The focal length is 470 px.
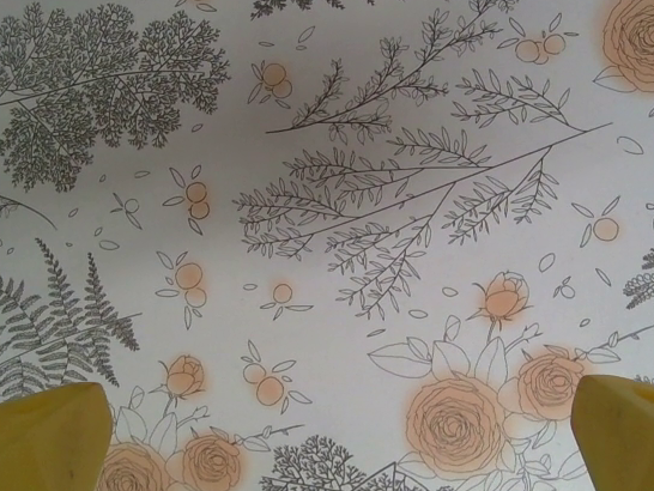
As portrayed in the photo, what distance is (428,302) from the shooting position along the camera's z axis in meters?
0.191

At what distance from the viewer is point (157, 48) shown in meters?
0.208

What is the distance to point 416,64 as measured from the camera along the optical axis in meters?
0.191

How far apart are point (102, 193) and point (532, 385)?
203mm

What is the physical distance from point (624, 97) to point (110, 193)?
0.221 metres

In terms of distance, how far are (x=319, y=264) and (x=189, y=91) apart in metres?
0.096

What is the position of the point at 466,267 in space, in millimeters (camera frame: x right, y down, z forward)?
(57, 9, 189)

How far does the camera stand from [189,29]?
8.10 inches

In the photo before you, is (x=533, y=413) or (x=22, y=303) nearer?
(x=533, y=413)

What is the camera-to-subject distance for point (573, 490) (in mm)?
184

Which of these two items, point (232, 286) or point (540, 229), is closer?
point (540, 229)

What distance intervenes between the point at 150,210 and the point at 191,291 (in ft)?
0.135

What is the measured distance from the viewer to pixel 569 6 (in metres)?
0.181

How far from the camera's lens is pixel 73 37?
0.705ft

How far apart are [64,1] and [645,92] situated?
0.845 feet

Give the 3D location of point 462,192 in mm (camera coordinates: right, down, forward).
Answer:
(55, -22, 189)

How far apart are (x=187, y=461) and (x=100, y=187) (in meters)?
0.130

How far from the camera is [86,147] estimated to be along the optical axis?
0.704 ft

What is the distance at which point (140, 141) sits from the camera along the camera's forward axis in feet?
0.689

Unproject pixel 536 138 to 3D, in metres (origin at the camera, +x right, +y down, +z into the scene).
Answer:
(0.084, -0.043, 0.184)
